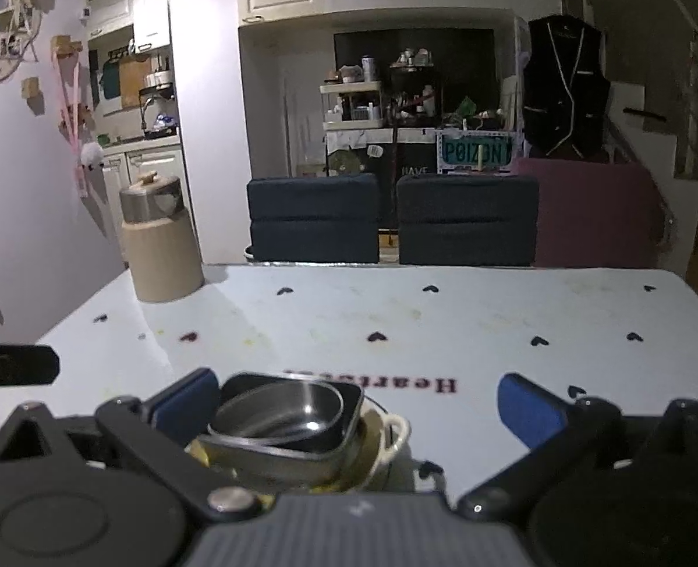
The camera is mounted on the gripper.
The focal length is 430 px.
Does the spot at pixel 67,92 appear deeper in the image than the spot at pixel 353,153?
nope
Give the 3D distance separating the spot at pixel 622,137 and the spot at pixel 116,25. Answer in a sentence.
The spot at pixel 622,137 and the spot at pixel 116,25 sit about 3.06 m from each other.
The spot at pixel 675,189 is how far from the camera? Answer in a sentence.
The depth of the spot at pixel 675,189 is 1.85 m.
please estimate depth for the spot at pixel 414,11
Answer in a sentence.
The estimated depth of the spot at pixel 414,11 from the camera is 1.85 m.
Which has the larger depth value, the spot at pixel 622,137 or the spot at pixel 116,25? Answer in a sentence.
Of the spot at pixel 622,137 and the spot at pixel 116,25, the one with the larger depth is the spot at pixel 116,25.
